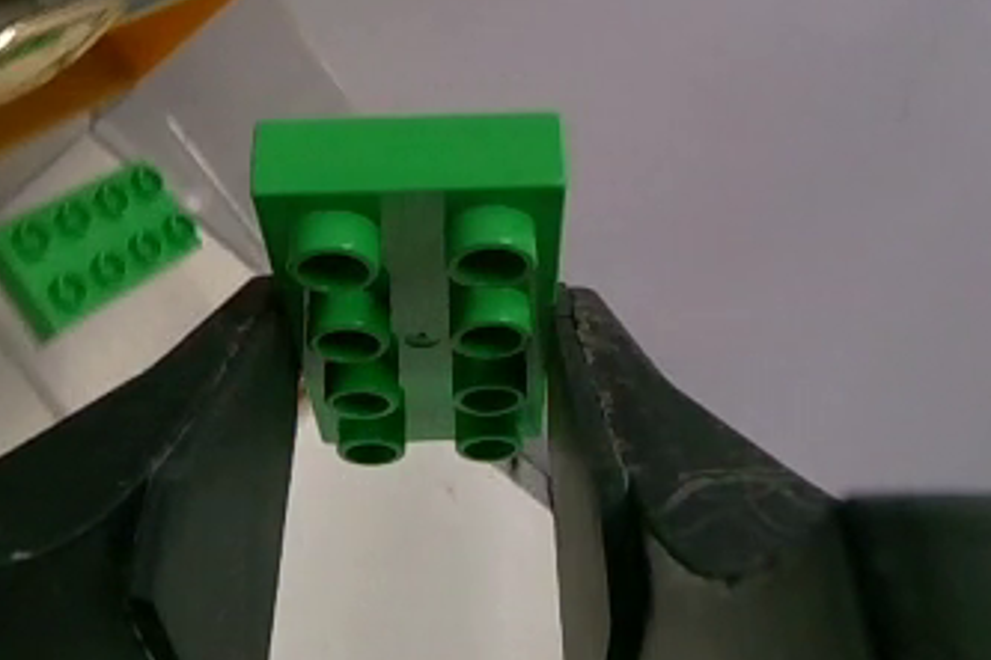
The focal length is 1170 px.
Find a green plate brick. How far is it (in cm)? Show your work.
Location: (93, 242)
Edges: (61, 197), (121, 296)
Size in pixels = √((121 − 61)² + (296 − 197)²) = 116 px
Real size ≈ 3.1 cm
Distance = focal length × real size ÷ size in pixels = 1170 × 3.1 ÷ 116 = 31.3 cm
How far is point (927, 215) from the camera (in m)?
0.520
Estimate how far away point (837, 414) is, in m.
0.603
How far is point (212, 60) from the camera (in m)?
0.510
